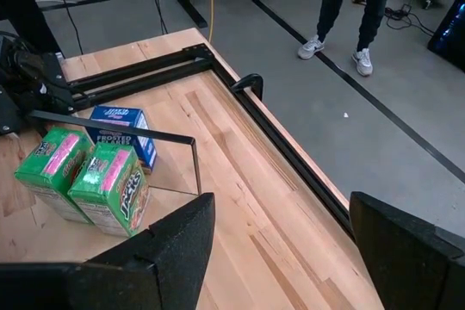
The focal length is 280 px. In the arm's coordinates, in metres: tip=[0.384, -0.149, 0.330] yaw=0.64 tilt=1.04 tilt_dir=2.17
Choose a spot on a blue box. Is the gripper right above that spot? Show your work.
Blue box: at (125, 116)
Spot straight below the gripper: below the image
Offset right in the image ≈ -0.195 m
Offset up in the image ≈ 0.249 m
Image right, in the arm's axes = (cos(yaw), sin(yaw)) = (cos(0.64), sin(0.64)) = (0.802, 0.597)
Image up, in the arm's axes = (-sin(yaw), cos(yaw)) = (-0.597, 0.802)
Move = offset right × image right + offset up × image up = -0.195 × (0.802, 0.597) + 0.249 × (-0.597, 0.802) = (-0.305, 0.083) m
New position = tip + move = (0.384, -0.149) + (-0.305, 0.083) = (0.079, -0.066) m
Length of the move = √((-0.305)² + 0.083²) = 0.316 m
Lined up (within 0.02 m)? 0.316 ≥ 0.02, so no
